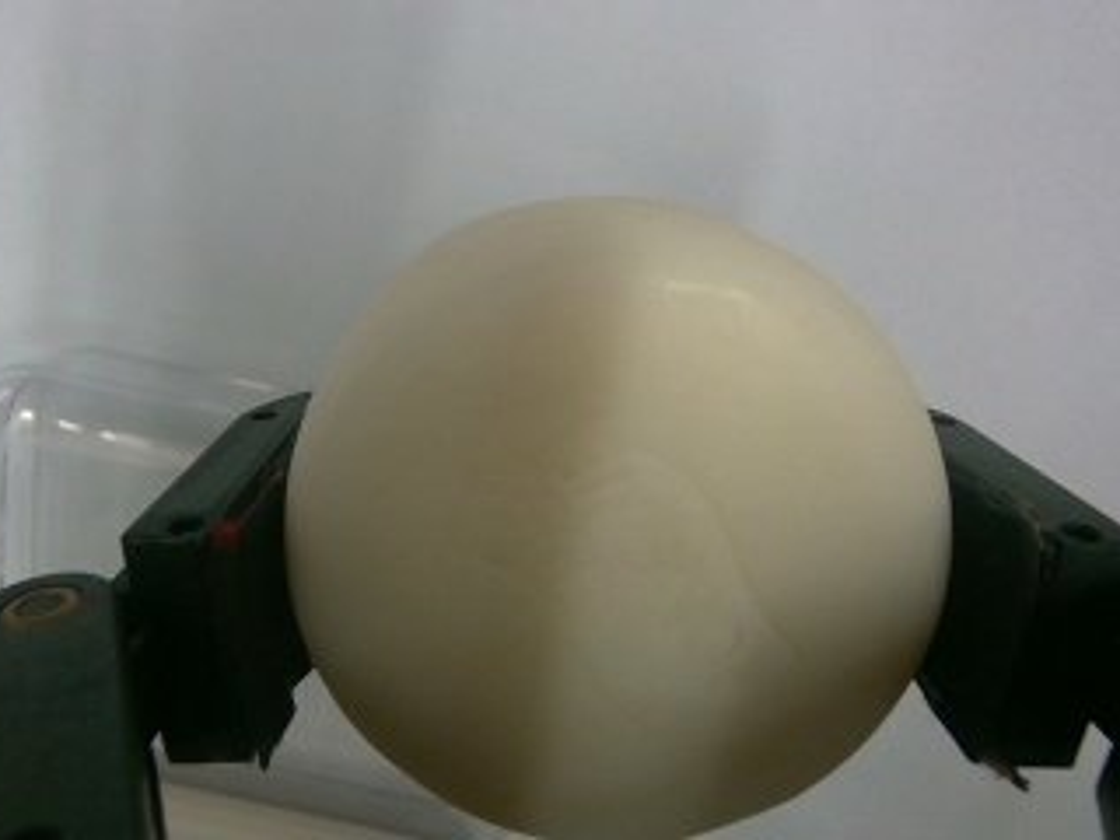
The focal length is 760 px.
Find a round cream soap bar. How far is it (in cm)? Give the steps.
Location: (621, 502)
Endpoints: (288, 519), (946, 519)
Apparent size = 946 - 288 = 658 px
True size ≈ 6.6 cm
Distance from the camera = focal length · true size / apparent size = 760 · 6.6 / 658 = 7.6 cm
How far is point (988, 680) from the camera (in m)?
0.07
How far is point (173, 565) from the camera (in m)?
0.07
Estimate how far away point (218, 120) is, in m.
0.15
